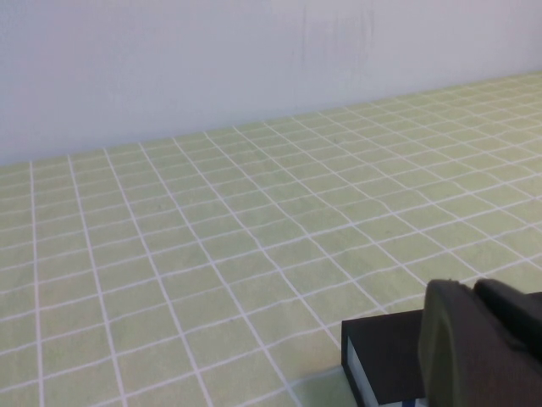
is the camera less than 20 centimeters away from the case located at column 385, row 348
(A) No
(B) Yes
A

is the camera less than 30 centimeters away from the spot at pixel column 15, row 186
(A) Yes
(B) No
B

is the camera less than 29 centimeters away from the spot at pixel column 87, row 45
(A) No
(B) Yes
A

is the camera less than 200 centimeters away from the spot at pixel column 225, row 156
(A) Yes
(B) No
A

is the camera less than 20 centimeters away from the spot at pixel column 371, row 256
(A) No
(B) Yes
A

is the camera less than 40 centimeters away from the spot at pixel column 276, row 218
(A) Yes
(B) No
B

